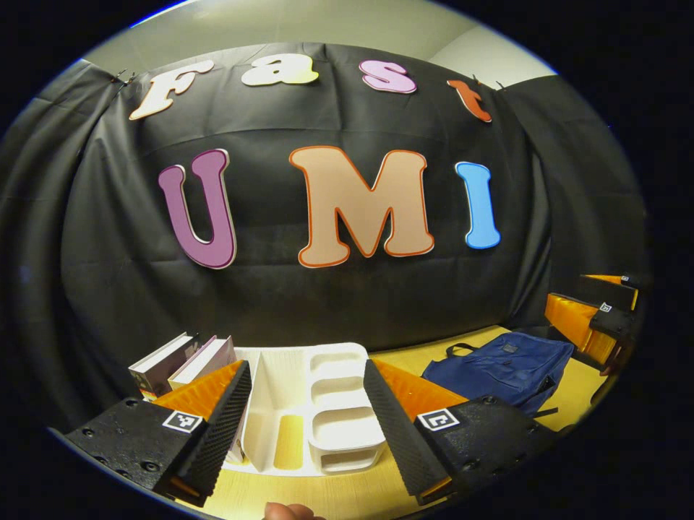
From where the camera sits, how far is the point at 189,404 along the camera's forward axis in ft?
0.225

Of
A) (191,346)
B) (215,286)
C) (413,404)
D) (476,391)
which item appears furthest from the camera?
(215,286)

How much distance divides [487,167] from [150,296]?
43.81 inches

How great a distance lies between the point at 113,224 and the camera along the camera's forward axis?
392 mm

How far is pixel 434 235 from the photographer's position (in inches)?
22.08

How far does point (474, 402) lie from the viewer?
0.071 metres

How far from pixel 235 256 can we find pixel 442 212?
52.9 centimetres

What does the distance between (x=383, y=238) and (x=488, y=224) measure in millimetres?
350

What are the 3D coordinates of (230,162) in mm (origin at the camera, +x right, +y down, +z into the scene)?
(-260, -261, 443)

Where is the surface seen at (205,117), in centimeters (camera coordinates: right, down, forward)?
(-35.1, -44.2, 41.7)

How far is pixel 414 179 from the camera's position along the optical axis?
52.1 cm

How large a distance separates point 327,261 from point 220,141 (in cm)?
43.3

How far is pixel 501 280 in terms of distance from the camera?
63.6cm

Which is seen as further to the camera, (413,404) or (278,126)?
(278,126)

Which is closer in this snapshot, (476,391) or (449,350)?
(476,391)

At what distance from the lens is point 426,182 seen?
0.533m

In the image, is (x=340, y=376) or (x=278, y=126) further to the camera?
(x=278, y=126)

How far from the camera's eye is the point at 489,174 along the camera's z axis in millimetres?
574

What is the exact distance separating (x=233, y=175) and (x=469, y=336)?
0.878 metres

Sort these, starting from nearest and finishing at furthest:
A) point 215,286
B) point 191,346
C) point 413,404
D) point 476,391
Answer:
point 413,404 → point 191,346 → point 476,391 → point 215,286

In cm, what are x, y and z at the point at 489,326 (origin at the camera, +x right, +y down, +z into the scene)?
(52.4, 25.9, 69.0)

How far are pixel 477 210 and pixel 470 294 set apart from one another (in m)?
0.275

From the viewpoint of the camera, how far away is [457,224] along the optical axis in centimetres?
57.2
